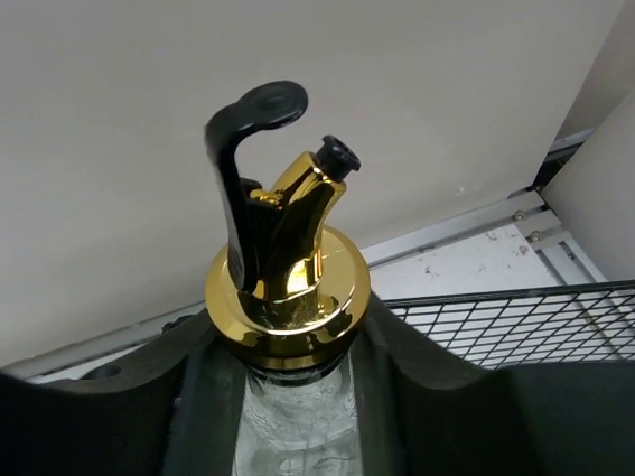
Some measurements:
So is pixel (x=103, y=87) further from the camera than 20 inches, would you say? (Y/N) N
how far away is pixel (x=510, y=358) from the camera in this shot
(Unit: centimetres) 39.8 centimetres
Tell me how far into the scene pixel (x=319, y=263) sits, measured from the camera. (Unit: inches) 3.9 inches
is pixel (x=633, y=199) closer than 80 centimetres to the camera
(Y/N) Y
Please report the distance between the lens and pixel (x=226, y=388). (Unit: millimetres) 105 millimetres
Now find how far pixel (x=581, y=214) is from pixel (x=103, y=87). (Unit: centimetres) 48.3 centimetres
